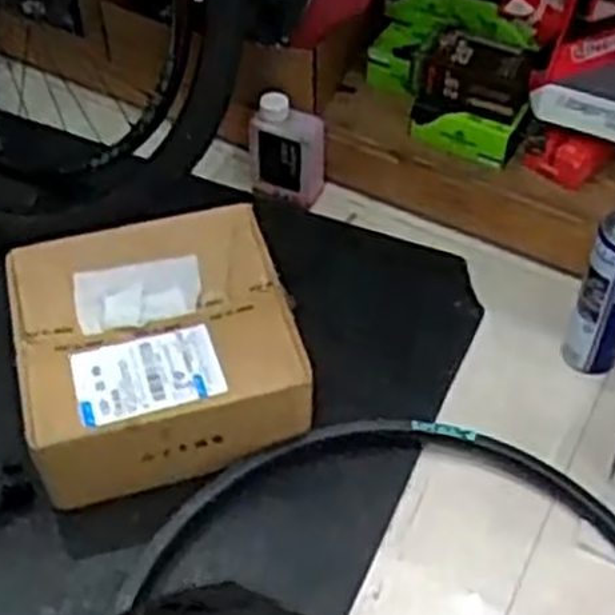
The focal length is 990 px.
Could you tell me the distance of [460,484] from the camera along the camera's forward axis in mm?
1062

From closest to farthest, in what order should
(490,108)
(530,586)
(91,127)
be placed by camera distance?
(530,586) < (490,108) < (91,127)

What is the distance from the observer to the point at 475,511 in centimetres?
104.9

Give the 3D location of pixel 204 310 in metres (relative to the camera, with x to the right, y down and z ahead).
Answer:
(-0.110, 0.002, 1.075)

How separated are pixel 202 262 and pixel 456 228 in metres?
0.38

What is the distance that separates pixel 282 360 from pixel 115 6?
538 mm

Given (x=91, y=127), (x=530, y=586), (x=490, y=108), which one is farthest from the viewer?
(x=91, y=127)

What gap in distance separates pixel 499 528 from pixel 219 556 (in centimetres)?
29.0

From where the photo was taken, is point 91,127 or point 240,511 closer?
point 240,511

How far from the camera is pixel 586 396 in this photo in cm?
119.9

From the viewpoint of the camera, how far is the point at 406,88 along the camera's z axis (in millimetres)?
1246

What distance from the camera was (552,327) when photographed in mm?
1246

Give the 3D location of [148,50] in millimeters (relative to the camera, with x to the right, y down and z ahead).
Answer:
(-201, -326, 1257)

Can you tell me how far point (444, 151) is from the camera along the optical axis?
4.126ft

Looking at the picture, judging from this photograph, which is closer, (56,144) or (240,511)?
(240,511)

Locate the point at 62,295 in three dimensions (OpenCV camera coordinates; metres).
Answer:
(-0.259, -0.013, 1.069)

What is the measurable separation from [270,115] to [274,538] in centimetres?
52.1

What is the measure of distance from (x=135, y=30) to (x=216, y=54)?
12.0 cm

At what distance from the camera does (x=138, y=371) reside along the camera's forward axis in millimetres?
1010

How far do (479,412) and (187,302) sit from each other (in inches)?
14.95

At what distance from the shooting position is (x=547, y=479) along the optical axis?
1.06 metres

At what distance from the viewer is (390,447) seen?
1.07m
